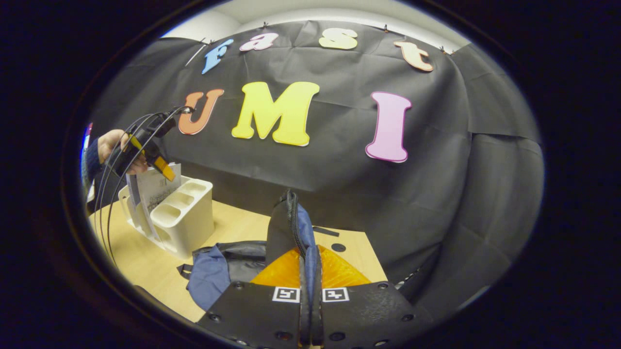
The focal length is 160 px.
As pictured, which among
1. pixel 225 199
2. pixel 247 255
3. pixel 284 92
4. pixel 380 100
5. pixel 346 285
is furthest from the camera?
pixel 225 199

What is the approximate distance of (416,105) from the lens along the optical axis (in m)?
0.436

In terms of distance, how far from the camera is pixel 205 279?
267 millimetres

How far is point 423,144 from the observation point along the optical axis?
477 millimetres

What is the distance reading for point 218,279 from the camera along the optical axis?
0.940 feet

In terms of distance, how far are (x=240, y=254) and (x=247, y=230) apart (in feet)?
0.626

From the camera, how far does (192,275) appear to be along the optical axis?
10.36 inches

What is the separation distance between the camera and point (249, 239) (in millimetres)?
527

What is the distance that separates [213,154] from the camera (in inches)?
26.62

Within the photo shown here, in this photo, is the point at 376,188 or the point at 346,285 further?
the point at 376,188

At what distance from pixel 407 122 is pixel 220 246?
79.2 cm

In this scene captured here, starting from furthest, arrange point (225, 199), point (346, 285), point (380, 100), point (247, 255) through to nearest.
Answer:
point (225, 199)
point (380, 100)
point (247, 255)
point (346, 285)

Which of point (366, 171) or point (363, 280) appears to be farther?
point (366, 171)

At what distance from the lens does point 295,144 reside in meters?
0.603

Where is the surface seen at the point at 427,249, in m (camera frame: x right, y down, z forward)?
(0.598, 0.343, 0.566)

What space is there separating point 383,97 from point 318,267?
2.102 feet

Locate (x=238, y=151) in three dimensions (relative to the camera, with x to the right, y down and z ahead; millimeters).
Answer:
(-307, -191, 656)

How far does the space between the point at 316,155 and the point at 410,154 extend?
14.38 inches

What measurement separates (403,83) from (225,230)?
100.3cm

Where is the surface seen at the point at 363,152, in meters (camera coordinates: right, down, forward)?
(0.207, -0.152, 0.543)

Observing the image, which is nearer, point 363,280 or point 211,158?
point 363,280

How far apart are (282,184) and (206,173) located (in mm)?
424

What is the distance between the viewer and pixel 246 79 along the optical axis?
57.1 cm
